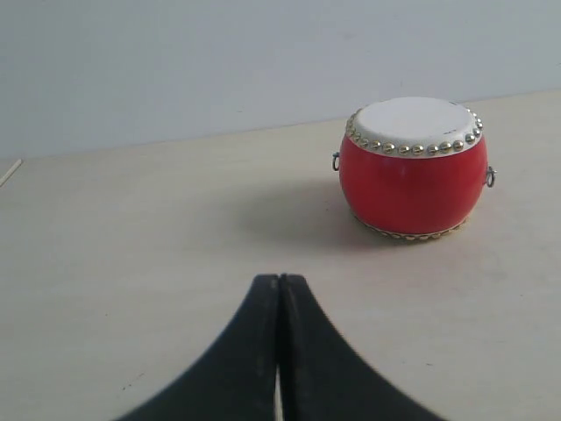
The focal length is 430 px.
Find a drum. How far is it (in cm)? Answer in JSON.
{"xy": [409, 161], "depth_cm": 36.6}
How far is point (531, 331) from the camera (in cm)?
31.9
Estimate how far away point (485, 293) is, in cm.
35.5
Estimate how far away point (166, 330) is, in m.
0.36
